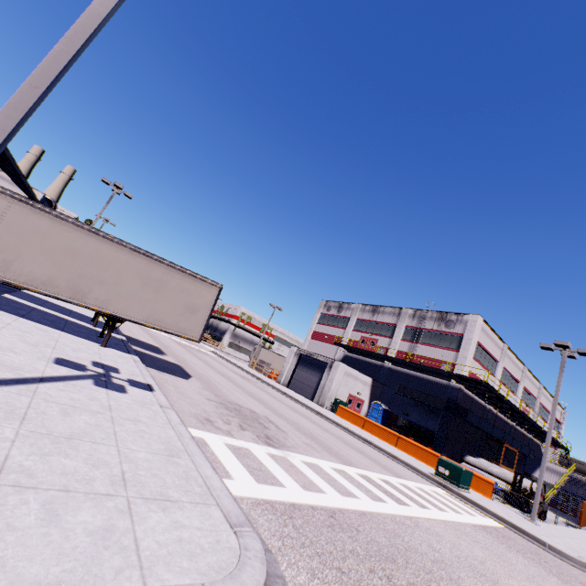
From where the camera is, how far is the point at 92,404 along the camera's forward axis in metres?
5.61

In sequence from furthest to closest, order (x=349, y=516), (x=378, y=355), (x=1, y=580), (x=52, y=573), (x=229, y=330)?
(x=229, y=330), (x=378, y=355), (x=349, y=516), (x=52, y=573), (x=1, y=580)

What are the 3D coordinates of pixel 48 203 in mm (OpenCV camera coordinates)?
(-38061, -13873, 45531)

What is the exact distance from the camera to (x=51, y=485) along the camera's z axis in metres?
3.10

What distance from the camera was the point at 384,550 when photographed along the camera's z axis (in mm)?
5613

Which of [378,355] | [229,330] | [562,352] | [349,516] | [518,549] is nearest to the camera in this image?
[349,516]

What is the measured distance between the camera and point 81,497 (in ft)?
10.2

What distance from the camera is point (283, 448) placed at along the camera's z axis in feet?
31.3

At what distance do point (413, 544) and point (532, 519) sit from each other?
1511cm

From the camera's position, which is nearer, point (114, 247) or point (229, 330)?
point (114, 247)

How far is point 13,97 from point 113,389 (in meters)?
5.89

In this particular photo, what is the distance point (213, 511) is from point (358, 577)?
8.19ft

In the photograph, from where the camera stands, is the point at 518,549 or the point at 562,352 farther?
the point at 562,352

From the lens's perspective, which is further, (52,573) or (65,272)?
(65,272)

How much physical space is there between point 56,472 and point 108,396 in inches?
130

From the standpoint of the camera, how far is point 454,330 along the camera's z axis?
31.7m

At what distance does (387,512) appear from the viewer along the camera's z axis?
7.89 meters

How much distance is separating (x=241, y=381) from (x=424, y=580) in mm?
19161

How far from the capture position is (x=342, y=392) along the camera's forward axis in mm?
30859

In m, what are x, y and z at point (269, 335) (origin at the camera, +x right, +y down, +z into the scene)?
(-6.01, 10.96, 75.44)

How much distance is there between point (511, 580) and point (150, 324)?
1338 cm

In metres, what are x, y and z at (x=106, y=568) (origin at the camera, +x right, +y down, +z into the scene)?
(-1.57, 2.31, 2.46)

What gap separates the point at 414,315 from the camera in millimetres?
36125
